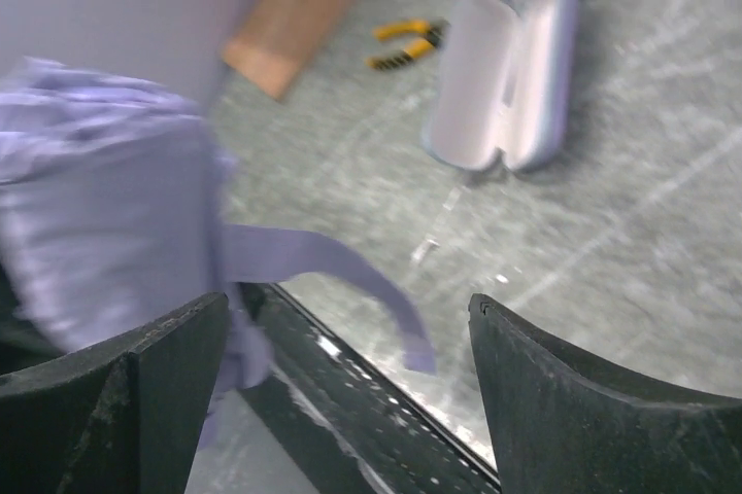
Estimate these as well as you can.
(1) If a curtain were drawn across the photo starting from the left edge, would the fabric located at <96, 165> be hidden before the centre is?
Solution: yes
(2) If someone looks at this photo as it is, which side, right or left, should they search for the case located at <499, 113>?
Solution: right
